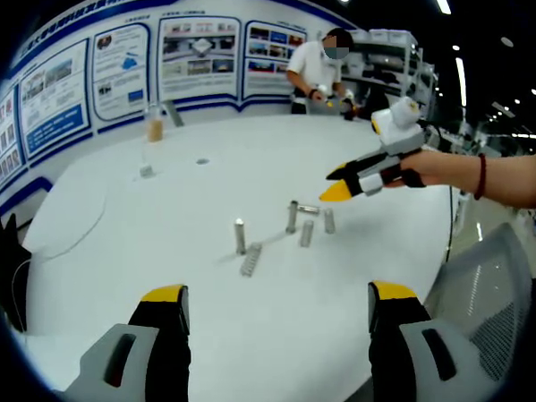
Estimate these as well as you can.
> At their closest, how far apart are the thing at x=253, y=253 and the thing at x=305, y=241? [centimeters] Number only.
6
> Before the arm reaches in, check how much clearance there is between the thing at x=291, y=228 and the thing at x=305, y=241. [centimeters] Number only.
1
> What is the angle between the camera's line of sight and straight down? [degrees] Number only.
55
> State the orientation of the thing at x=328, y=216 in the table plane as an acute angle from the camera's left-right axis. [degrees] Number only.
82
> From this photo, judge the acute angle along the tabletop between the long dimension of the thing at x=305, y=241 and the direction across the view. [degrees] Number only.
71
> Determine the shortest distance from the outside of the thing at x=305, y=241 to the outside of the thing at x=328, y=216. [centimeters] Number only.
2
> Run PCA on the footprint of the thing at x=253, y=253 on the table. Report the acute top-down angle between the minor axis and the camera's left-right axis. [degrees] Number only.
16
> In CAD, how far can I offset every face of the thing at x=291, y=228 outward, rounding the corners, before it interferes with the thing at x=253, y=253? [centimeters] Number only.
5
